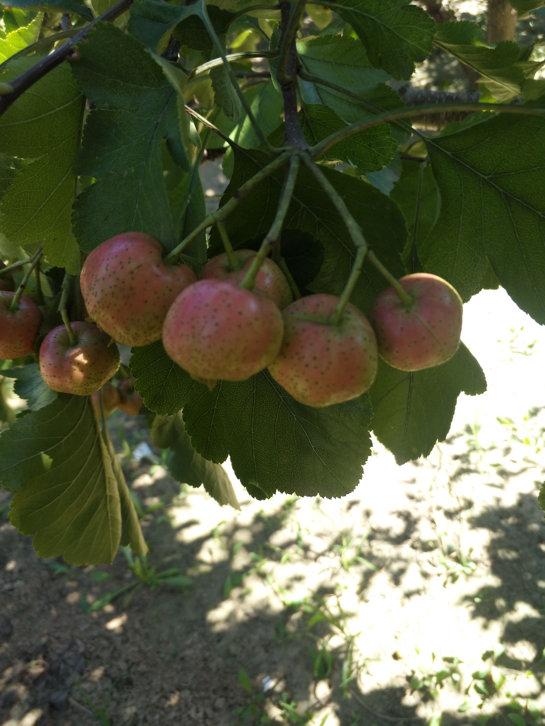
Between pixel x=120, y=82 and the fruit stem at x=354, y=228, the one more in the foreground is the fruit stem at x=354, y=228.
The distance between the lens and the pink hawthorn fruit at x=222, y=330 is 14 cm.
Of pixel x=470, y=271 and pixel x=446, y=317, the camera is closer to pixel x=446, y=317.
